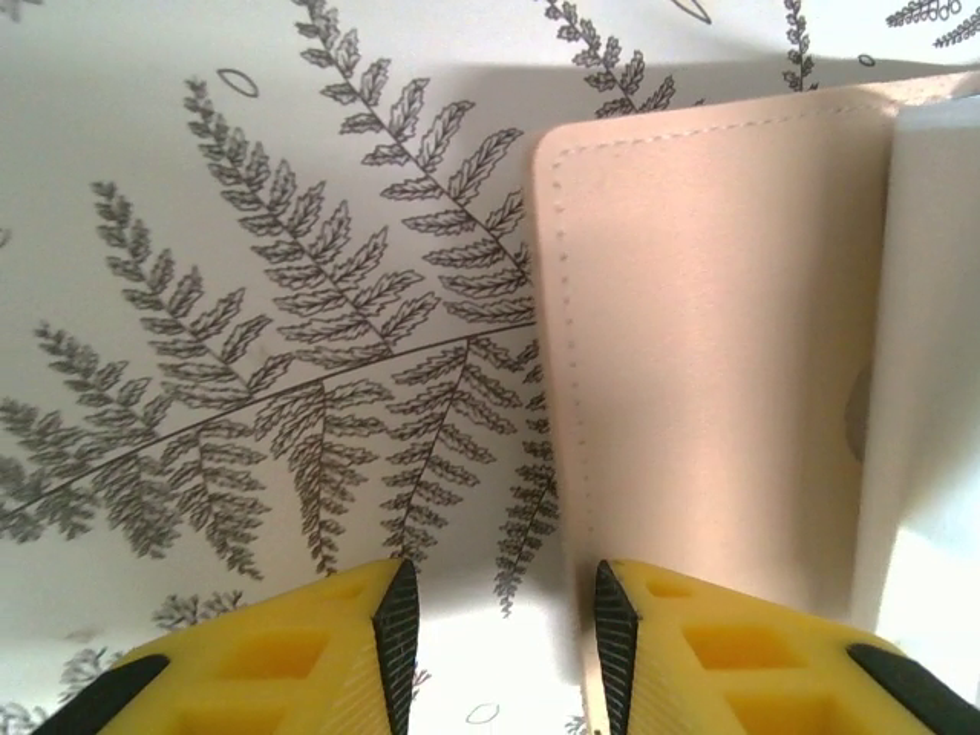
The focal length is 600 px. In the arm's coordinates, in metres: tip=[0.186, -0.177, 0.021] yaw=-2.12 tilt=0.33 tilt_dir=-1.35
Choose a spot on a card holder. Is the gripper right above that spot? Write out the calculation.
Card holder: at (709, 238)
Where the gripper would land: (492, 554)
Offset right in the picture ≈ 0.034 m
Offset up in the picture ≈ 0.052 m
Picture right, in the arm's axes = (cos(yaw), sin(yaw)) = (cos(-2.12), sin(-2.12)) = (-0.522, -0.853)
Picture up, in the arm's axes = (-sin(yaw), cos(yaw)) = (0.853, -0.522)
Move = offset right × picture right + offset up × picture up = 0.034 × (-0.522, -0.853) + 0.052 × (0.853, -0.522) = (0.027, -0.056) m
New position = tip + move = (0.186, -0.177) + (0.027, -0.056) = (0.213, -0.233) m
Length of the move = √(0.027² + (-0.056)²) = 0.062 m
Lined up (within 0.02 m)? 0.062 ≥ 0.02, so no
